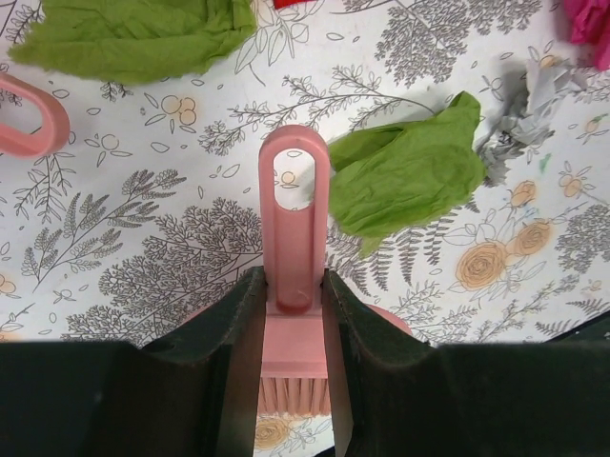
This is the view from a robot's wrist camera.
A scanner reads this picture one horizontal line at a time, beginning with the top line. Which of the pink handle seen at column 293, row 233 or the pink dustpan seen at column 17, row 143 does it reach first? the pink dustpan
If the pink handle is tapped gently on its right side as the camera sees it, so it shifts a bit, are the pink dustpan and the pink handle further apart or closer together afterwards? closer together
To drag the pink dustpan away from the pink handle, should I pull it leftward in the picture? yes
